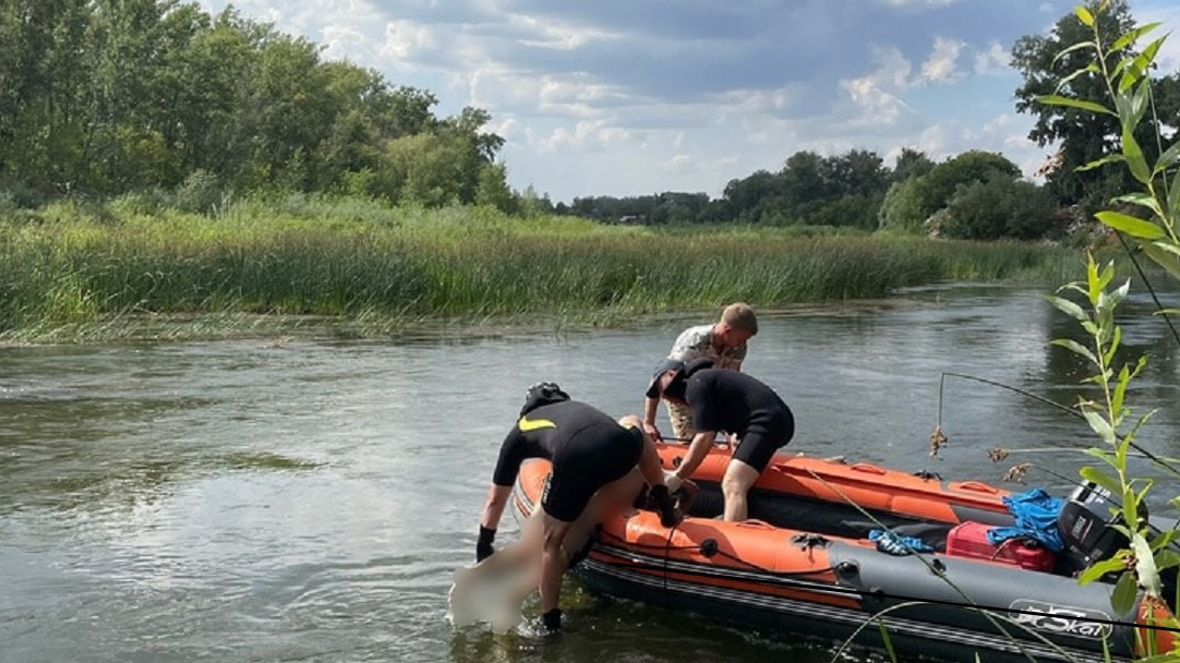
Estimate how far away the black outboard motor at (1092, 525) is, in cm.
531.6
